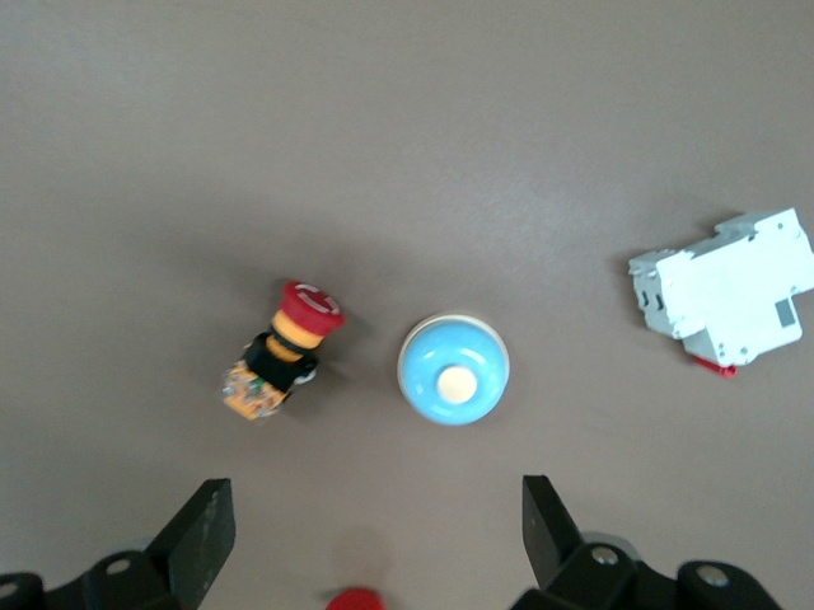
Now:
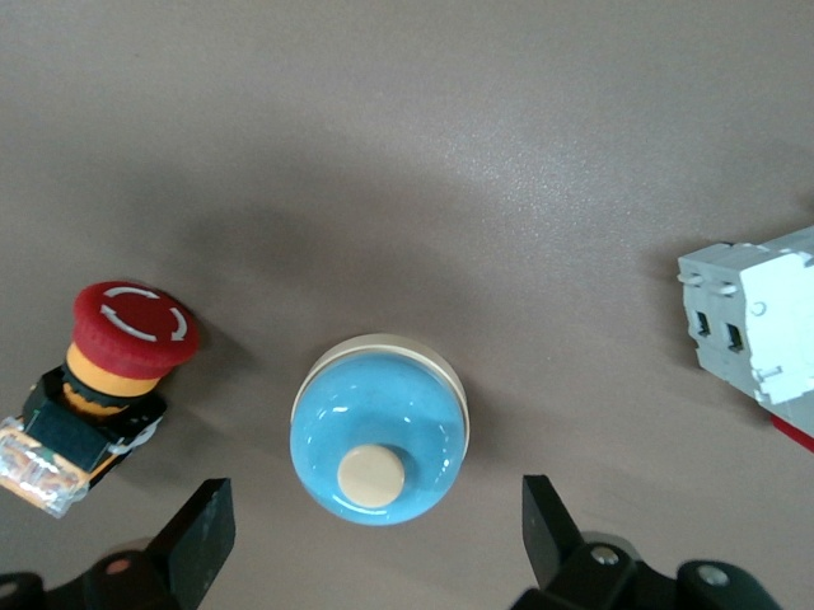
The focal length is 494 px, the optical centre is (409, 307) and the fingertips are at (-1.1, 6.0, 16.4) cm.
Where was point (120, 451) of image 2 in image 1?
[301, 382]
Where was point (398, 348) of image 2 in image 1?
[464, 318]
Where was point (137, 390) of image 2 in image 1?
[312, 344]
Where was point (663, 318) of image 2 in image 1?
[622, 297]
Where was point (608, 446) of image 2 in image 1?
[594, 379]
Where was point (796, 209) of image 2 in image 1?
[696, 229]
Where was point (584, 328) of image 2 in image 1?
[575, 305]
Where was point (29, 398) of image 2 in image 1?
[247, 351]
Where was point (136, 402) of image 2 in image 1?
[308, 354]
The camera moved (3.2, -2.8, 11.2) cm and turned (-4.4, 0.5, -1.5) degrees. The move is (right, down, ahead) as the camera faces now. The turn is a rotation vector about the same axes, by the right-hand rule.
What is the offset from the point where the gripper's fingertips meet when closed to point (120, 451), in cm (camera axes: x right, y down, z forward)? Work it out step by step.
Match in image 1: (301, 382)
Lens distortion: small
Without the rotation = (301, 382) rotated by (4.4, -0.5, 1.5) degrees = (296, 341)
Shift in x = 296 - 120 = 176 px
Pixels from centre = 296 - 409 = -113 px
Depth = (focal length * move right - pixels from centre * move ahead) / shift = (494 * 3.2 - (-113) * 11.2) / 176 = (1580.8 - (-1265.6)) / 176 = 2846.4 / 176 = 16.2 cm
Right of the camera = (x - centre x) * depth / focal length = (120 - 409) * 16.2 / 494 = -9.5 cm
Down from the camera = (y - centre y) * depth / focal length = (451 - 307) * 16.2 / 494 = 4.7 cm
From the fingertips = (right, down, depth) - fingertips = (-9.5, 4.7, 16.2) - (-1.1, 6.0, 16.4) = (-8.4, -1.3, -0.2) cm
Between the fingers? no
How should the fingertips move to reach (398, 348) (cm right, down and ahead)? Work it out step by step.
Match in image 1: (464, 318)
Lens distortion: small
Without the rotation = (464, 318) rotated by (4.4, -0.5, 1.5) degrees = (460, 281)
Shift in y = 281 - 348 = -67 px
Pixels from centre = 281 - 307 = -26 px
Depth = (focal length * move down - pixels from centre * move ahead) / shift = (494 * (-2.8) - (-26) * 11.2) / (-67) = (-1383.2 - (-291.2)) / (-67) = -1092 / (-67) = 16.3 cm
Right of the camera = (x - centre x) * depth / focal length = (398 - 409) * 16.3 / 494 = -0.4 cm
Down from the camera = (y - centre y) * depth / focal length = (348 - 307) * 16.3 / 494 = 1.4 cm
From the fingertips = (right, down, depth) - fingertips = (-0.4, 1.4, 16.3) - (-1.1, 6.0, 16.4) = (0.7, -4.6, -0.1) cm
Between the fingers? no
